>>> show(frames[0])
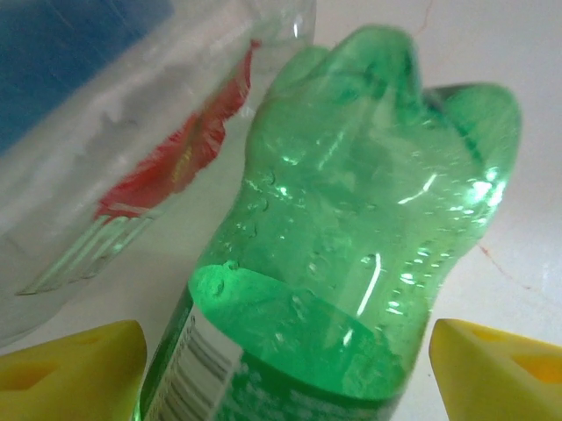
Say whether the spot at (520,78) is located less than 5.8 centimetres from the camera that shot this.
no
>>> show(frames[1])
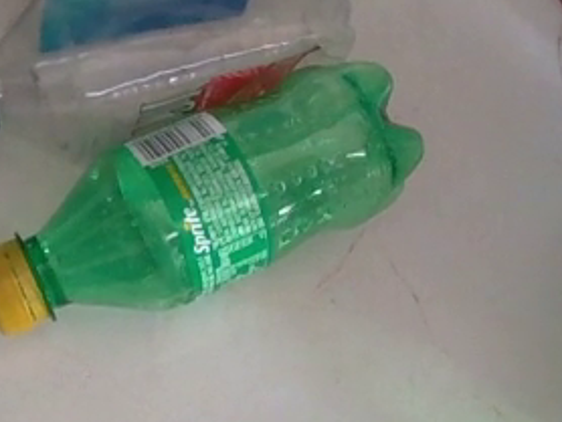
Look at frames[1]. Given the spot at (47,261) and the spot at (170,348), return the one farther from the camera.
the spot at (170,348)
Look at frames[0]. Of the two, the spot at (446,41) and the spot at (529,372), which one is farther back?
the spot at (446,41)
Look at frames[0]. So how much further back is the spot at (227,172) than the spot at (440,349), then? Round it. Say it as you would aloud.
three centimetres
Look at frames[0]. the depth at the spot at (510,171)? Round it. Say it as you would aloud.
thirteen centimetres
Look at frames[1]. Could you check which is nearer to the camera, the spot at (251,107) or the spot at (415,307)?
the spot at (251,107)
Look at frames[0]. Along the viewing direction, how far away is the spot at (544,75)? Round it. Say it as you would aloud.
thirteen centimetres
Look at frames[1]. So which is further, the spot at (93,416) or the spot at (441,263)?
the spot at (441,263)
